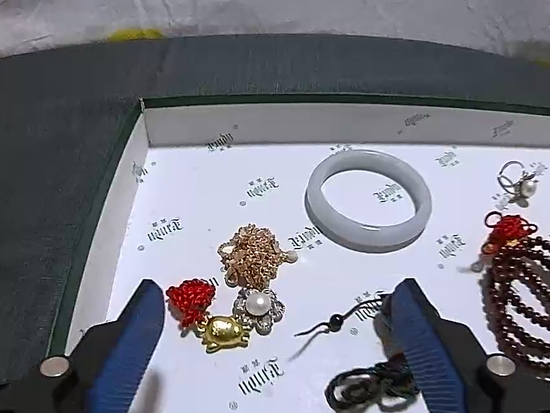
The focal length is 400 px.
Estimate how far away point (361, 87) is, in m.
0.347
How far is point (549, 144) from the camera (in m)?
0.263
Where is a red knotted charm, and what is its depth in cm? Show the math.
Pixel: (194, 294)
Opposite edges: (174, 309), (215, 290)
Size in the image = sqrt((215 - 174)**2 + (309 - 290)**2) = 45 px
True size ~ 2.0 cm
Depth = focal length * true size / size in the image = 400 * 2.0 / 45 = 17.8 cm
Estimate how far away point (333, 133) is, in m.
0.251
